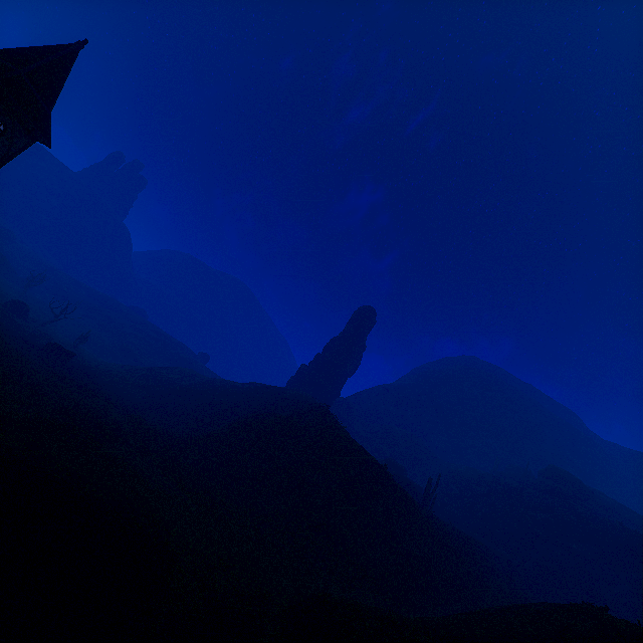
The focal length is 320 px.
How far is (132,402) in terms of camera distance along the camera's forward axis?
44719mm

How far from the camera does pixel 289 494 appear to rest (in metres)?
27.7

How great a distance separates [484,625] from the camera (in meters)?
16.0

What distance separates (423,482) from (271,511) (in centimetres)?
4533

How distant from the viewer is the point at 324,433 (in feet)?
121

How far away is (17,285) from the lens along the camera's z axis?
7550 cm

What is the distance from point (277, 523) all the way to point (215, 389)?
33.9m

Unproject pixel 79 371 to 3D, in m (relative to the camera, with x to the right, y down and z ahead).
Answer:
(-32.34, 6.66, 43.03)

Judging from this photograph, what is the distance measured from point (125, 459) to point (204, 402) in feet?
90.4

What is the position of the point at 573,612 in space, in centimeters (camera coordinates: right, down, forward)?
(1271, 1469, 1623)

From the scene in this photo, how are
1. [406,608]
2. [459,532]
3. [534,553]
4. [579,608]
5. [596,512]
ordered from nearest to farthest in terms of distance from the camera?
[579,608]
[406,608]
[459,532]
[534,553]
[596,512]

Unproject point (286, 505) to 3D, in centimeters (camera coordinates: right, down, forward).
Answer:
(-288, 1533, 2673)

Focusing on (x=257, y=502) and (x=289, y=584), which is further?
(x=257, y=502)

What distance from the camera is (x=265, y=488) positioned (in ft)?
92.9

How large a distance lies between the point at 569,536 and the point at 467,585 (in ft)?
73.8

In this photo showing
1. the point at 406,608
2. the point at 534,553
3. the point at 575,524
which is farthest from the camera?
the point at 575,524

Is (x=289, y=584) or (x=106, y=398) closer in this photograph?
(x=289, y=584)

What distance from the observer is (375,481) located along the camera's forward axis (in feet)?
105

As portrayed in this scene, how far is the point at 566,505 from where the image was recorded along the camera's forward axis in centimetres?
4628

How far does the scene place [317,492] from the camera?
92.0 ft

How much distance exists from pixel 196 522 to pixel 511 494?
49.6 meters

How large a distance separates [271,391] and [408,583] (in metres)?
33.7

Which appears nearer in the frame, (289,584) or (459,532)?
(289,584)
